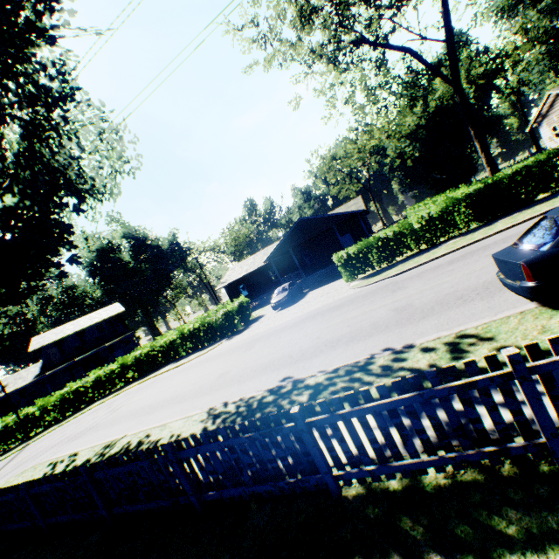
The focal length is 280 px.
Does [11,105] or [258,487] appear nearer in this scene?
[258,487]

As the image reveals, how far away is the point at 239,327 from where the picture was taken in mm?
25047

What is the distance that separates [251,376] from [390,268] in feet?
35.6

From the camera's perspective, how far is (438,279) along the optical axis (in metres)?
10.6

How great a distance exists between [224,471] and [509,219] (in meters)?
16.5

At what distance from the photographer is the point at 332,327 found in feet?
36.7

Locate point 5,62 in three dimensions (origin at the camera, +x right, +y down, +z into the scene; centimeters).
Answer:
(-837, -663, 854)

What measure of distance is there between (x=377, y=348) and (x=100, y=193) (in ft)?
41.7

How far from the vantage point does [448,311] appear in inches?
296

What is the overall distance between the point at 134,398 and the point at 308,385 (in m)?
14.6

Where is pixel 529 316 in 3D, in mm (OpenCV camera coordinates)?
(4746, 704, 5301)

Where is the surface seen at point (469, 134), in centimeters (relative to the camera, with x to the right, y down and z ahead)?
(3305, -2530, 4862)

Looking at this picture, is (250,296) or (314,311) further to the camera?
(250,296)

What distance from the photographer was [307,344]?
1068 cm

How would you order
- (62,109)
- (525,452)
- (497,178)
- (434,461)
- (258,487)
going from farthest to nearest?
(497,178), (62,109), (258,487), (434,461), (525,452)

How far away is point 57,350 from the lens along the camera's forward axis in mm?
36875

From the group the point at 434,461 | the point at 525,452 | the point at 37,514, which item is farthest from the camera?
the point at 37,514

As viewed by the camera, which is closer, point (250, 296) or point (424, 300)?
point (424, 300)

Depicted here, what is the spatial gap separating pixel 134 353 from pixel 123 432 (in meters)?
15.1

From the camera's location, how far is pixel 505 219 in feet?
46.9

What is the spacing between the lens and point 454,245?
1417 centimetres

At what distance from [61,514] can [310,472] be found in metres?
6.30

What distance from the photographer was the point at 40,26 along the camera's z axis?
876cm
